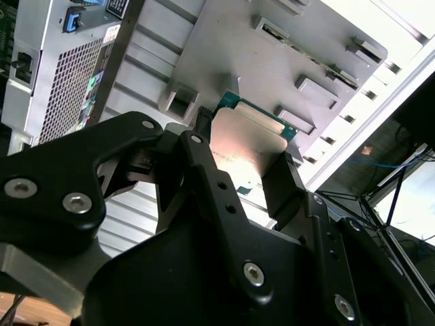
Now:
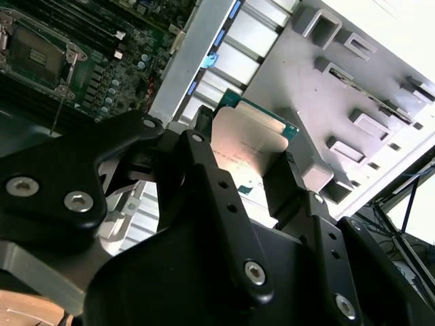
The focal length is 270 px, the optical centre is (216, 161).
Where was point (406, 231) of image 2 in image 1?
[393, 224]
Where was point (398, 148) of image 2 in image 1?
[352, 120]
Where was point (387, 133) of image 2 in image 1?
[335, 101]
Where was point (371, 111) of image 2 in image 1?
[317, 76]
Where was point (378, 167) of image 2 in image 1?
[333, 141]
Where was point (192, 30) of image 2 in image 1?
out of view
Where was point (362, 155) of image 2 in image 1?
[312, 126]
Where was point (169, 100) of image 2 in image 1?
[31, 28]
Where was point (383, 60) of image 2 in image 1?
[323, 18]
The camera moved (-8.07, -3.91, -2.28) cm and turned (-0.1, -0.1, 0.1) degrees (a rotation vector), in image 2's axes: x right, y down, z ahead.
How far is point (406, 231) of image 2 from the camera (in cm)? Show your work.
Match in image 1: (393, 224)
Lens distortion: small
Without the rotation = (393, 224) rotated by (0.1, 0.1, -0.1) degrees = (394, 223)
Disparity in x = 394 - 406 = -12 px
Pixels from centre = 394 - 216 = 178 px
Depth = (focal length * move right - pixels from centre * move ahead) / disparity = (270 * (-8.07) - 178 * (-2.28)) / (-12) = (-2178.9 - (-405.84)) / (-12) = -1773.06 / (-12) = 147.8 cm
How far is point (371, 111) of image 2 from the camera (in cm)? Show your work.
Match in image 1: (317, 76)
Lens distortion: small
Without the rotation = (317, 76) rotated by (0.1, 0.1, -0.1) degrees = (317, 75)
Disparity in x = 317 - 371 = -54 px
Pixels from centre = 317 - 216 = 101 px
Depth = (focal length * move right - pixels from centre * move ahead) / disparity = (270 * (-8.07) - 101 * (-2.28)) / (-54) = (-2178.9 - (-230.28)) / (-54) = -1948.62 / (-54) = 36.1 cm
